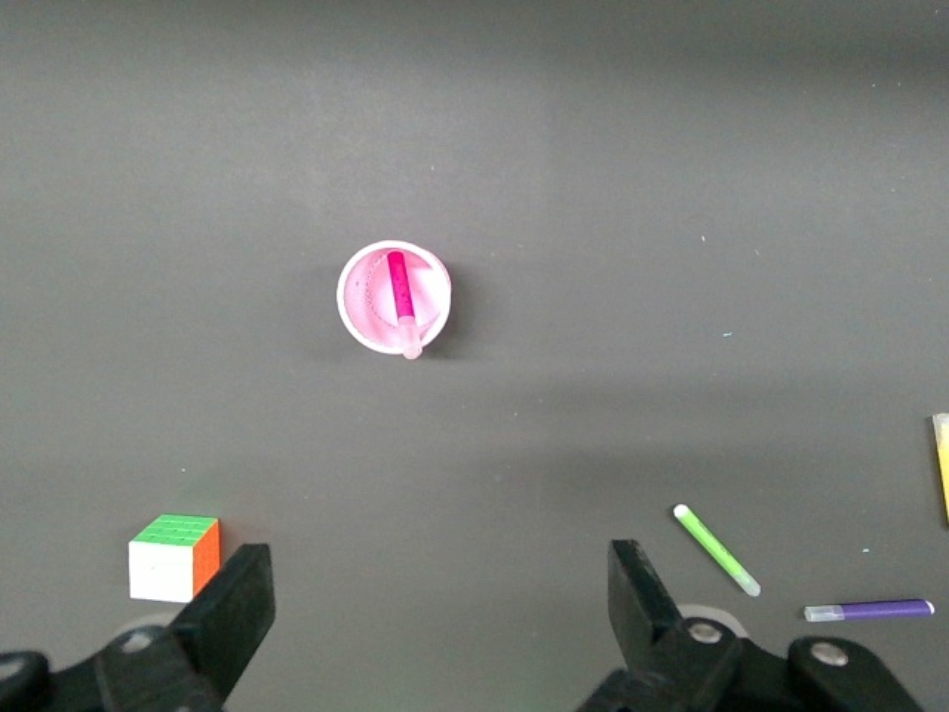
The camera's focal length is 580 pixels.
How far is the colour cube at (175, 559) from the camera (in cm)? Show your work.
Actual span ≈ 8.5 cm
Edges: (175, 515), (175, 601)
Apparent span = 601 − 515 = 86 px
Depth = focal length × actual span / apparent span = 580 × 8.5 / 86 = 57.3 cm
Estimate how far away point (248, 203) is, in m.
0.539
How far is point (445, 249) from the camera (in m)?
0.547
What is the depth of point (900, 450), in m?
0.586
